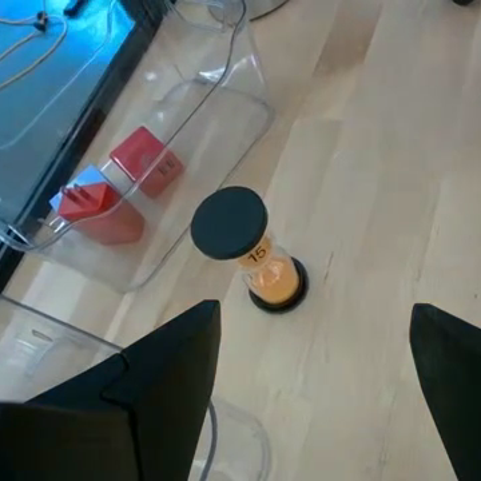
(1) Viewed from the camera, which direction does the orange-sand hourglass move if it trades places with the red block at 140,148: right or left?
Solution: Left
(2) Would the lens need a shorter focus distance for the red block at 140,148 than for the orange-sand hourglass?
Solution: No
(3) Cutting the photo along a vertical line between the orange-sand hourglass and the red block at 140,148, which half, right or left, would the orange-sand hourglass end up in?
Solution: Right
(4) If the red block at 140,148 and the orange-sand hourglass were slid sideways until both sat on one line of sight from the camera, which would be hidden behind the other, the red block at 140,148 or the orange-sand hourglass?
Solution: The red block
